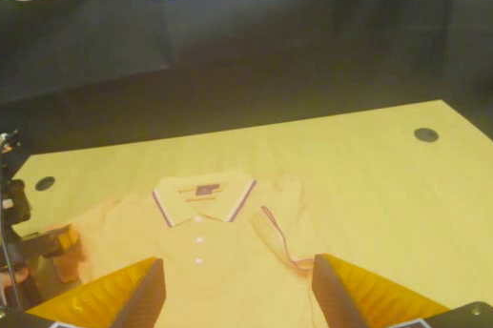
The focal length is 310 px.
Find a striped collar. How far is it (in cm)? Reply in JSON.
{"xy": [179, 193], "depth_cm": 49.1}
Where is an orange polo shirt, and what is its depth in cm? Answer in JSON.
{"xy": [242, 267], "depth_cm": 35.3}
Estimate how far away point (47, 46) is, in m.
0.598
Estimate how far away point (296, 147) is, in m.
0.590
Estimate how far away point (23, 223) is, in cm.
44.6
